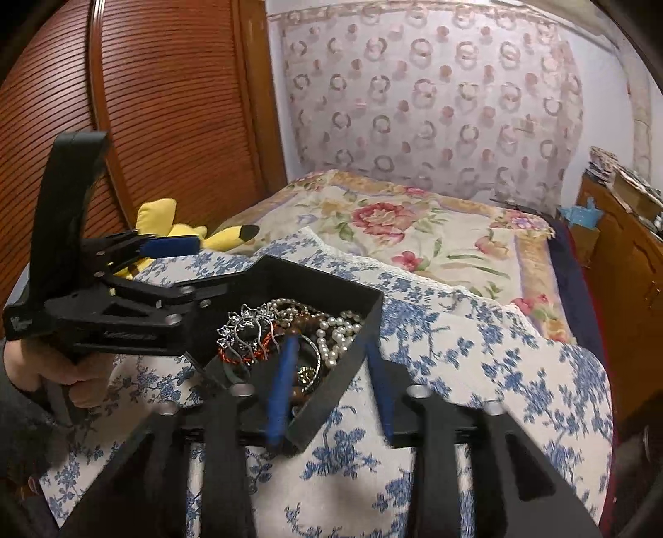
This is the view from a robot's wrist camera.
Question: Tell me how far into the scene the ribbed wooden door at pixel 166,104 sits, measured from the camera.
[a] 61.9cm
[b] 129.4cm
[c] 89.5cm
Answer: [a] 61.9cm

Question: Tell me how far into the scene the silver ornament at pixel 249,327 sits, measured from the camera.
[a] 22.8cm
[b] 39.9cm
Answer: [a] 22.8cm

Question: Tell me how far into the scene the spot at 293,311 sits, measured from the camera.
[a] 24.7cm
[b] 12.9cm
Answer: [a] 24.7cm

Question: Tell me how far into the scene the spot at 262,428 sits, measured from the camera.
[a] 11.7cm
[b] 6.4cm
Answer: [b] 6.4cm

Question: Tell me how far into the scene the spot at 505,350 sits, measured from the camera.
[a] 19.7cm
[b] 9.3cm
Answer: [a] 19.7cm

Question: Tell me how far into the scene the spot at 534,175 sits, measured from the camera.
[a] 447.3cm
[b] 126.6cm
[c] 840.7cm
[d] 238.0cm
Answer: [b] 126.6cm

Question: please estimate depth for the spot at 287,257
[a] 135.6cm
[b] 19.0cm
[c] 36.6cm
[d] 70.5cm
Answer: [d] 70.5cm

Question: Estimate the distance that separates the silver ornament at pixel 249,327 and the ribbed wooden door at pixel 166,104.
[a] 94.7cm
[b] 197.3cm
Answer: [a] 94.7cm

